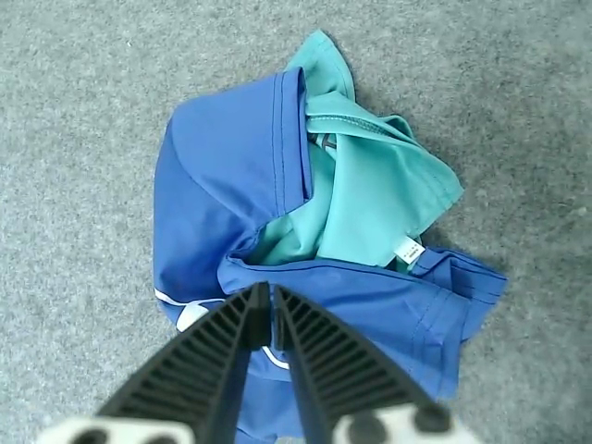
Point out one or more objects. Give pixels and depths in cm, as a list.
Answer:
- small white tag (407, 251): 25.9 cm

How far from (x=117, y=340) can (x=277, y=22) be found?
0.942 ft

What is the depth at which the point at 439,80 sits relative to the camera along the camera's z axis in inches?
11.52

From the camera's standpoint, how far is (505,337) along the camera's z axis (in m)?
0.27

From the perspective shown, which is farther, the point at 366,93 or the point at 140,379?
the point at 366,93

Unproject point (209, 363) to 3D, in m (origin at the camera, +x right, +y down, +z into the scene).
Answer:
(-0.019, 0.032, 0.096)

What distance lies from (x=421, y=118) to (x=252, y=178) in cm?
13.0

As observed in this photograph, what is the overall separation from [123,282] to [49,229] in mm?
91

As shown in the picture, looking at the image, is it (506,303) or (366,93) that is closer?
(506,303)

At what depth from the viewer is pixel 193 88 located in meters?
0.35

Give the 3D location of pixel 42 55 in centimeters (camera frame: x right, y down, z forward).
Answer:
(-23.8, -15.8, 39.4)

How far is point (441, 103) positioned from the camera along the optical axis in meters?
0.29

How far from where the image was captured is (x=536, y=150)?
0.893 feet

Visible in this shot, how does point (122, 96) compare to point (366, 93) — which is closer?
point (366, 93)

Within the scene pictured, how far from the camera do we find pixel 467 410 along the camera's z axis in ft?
0.88

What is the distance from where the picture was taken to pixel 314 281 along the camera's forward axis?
0.26 meters

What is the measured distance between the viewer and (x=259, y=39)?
0.33 meters

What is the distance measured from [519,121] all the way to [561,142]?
2.9cm
